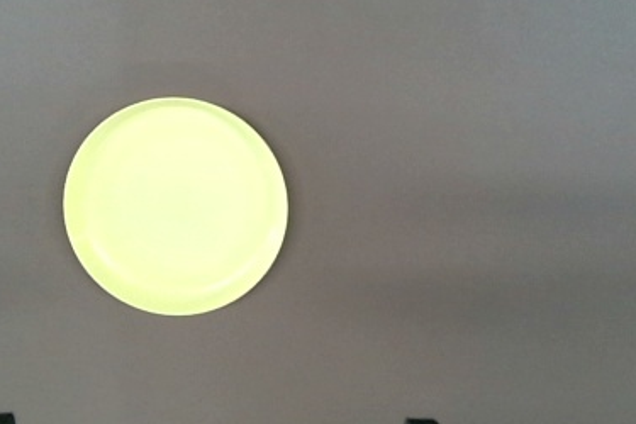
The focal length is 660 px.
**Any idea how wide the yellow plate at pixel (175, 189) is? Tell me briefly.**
The yellow plate at pixel (175, 189) is roughly 7.4 in across.

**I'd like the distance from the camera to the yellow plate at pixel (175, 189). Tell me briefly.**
The yellow plate at pixel (175, 189) lies at roughly 21.8 in from the camera.

